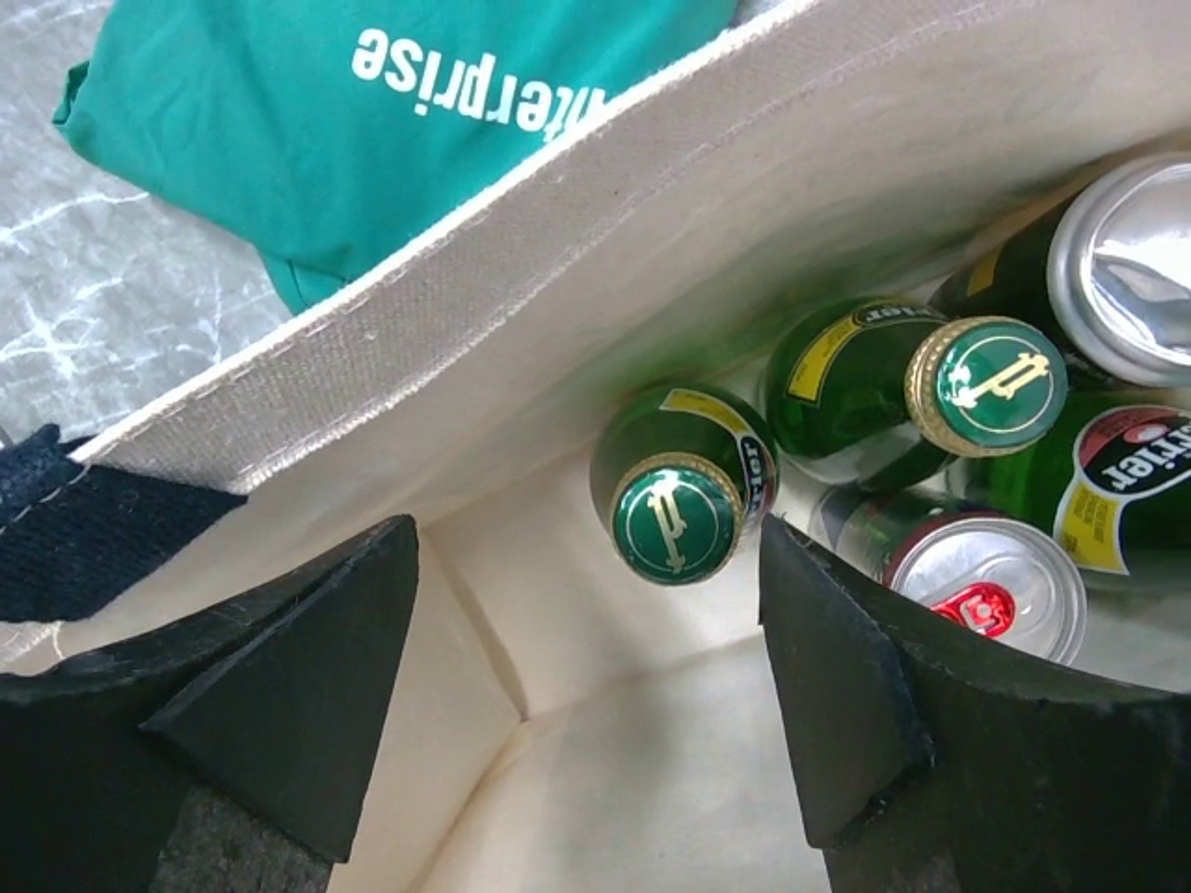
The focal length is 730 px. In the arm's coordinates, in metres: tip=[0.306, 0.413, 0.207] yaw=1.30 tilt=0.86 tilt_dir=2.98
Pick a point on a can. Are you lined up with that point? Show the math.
Can: at (970, 562)
Where the gripper would land if lowered straight down: (589, 528)
Error right in the image ≈ 0.094 m
Error up in the image ≈ -0.014 m
Image right, in the arm's axes = (cos(yaw), sin(yaw)) = (cos(1.30), sin(1.30)) = (0.267, 0.964)
Image up, in the arm's axes = (-sin(yaw), cos(yaw)) = (-0.964, 0.267)
Move = error right × image right + error up × image up = 0.094 × (0.267, 0.964) + (-0.014) × (-0.964, 0.267) = (0.039, 0.087) m
New position = tip + move = (0.306, 0.413) + (0.039, 0.087) = (0.345, 0.500) m
Distance to move = √(0.039² + 0.087²) = 0.095 m
Lined up (within 0.02 m)? 0.095 ≥ 0.02, so no
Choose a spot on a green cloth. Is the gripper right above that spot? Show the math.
Green cloth: at (324, 129)
Where the gripper would land if lowered straight down: (589, 528)
Error right in the image ≈ -0.133 m
Error up in the image ≈ 0.144 m
Image right, in the arm's axes = (cos(yaw), sin(yaw)) = (cos(1.30), sin(1.30)) = (0.267, 0.964)
Image up, in the arm's axes = (-sin(yaw), cos(yaw)) = (-0.964, 0.267)
Move = error right × image right + error up × image up = -0.133 × (0.267, 0.964) + 0.144 × (-0.964, 0.267) = (-0.174, -0.090) m
New position = tip + move = (0.306, 0.413) + (-0.174, -0.090) = (0.132, 0.323) m
Distance to move = √((-0.174)² + (-0.090)²) = 0.196 m
Lined up (within 0.02 m)? 0.196 ≥ 0.02, so no
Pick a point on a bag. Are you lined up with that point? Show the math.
Bag: at (585, 724)
Where the gripper would land if lowered straight down: (589, 528)
Error right in the image ≈ -0.027 m
Error up in the image ≈ -0.106 m
Image right, in the arm's axes = (cos(yaw), sin(yaw)) = (cos(1.30), sin(1.30)) = (0.267, 0.964)
Image up, in the arm's axes = (-sin(yaw), cos(yaw)) = (-0.964, 0.267)
Move = error right × image right + error up × image up = -0.027 × (0.267, 0.964) + (-0.106) × (-0.964, 0.267) = (0.095, -0.054) m
New position = tip + move = (0.306, 0.413) + (0.095, -0.054) = (0.401, 0.359) m
Distance to move = √(0.095² + (-0.054)²) = 0.109 m
Lined up (within 0.02 m)? 0.109 ≥ 0.02, so no
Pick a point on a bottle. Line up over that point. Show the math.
Bottle: at (883, 389)
Where the gripper would land if lowered straight down: (589, 528)
Error right in the image ≈ 0.069 m
Error up in the image ≈ 0.032 m
Image right, in the arm's axes = (cos(yaw), sin(yaw)) = (cos(1.30), sin(1.30)) = (0.267, 0.964)
Image up, in the arm's axes = (-sin(yaw), cos(yaw)) = (-0.964, 0.267)
Move = error right × image right + error up × image up = 0.069 × (0.267, 0.964) + 0.032 × (-0.964, 0.267) = (-0.012, 0.075) m
New position = tip + move = (0.306, 0.413) + (-0.012, 0.075) = (0.294, 0.488) m
Distance to move = √((-0.012)² + 0.075²) = 0.076 m
Lined up before the move (within 0.02 m)? 0.076 ≥ 0.02, so no
